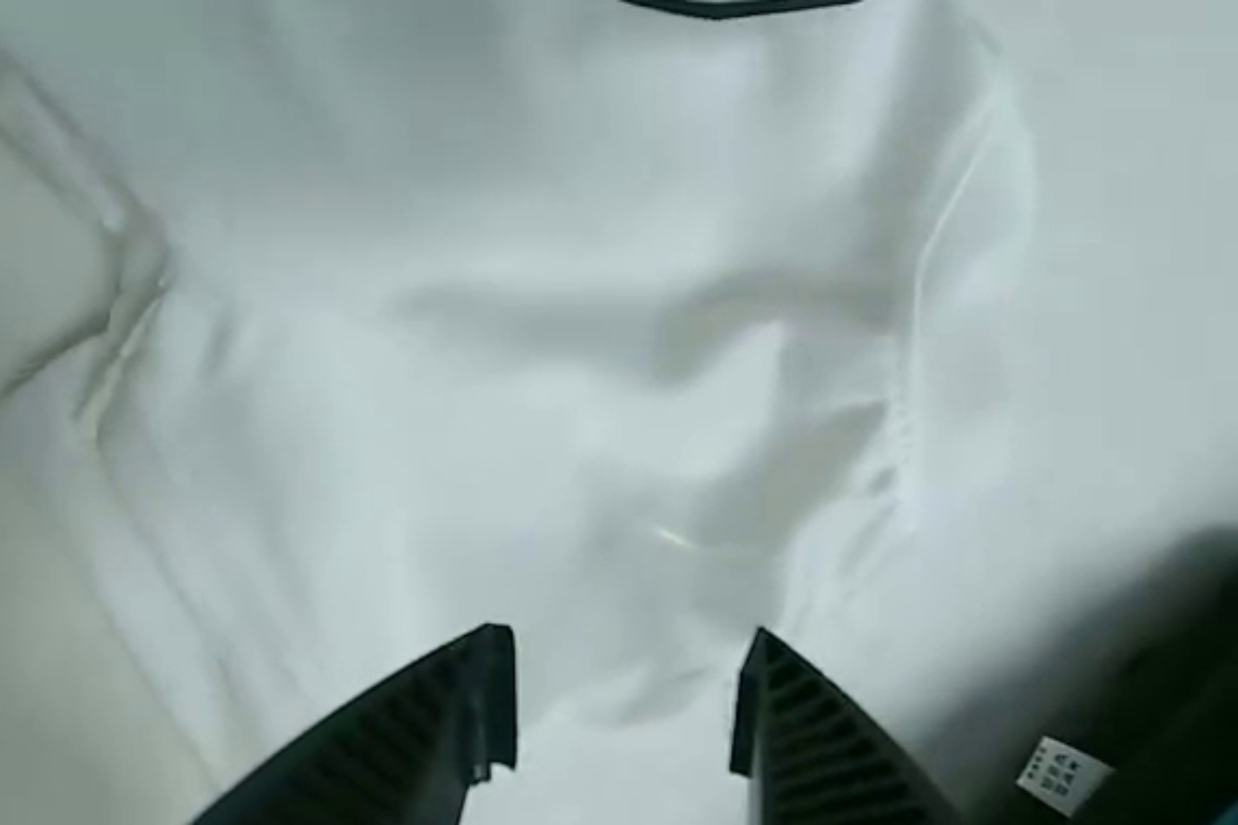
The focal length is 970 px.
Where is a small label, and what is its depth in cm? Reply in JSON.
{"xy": [1063, 769], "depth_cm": 22.6}
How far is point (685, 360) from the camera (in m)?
0.20
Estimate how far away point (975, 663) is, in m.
0.23
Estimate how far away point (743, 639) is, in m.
0.22
